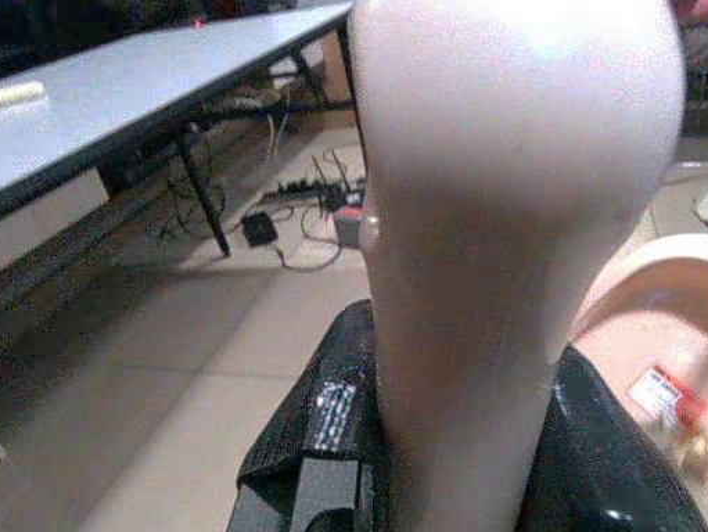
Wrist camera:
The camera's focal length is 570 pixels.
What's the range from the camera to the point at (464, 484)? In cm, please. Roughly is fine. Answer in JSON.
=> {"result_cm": 6}
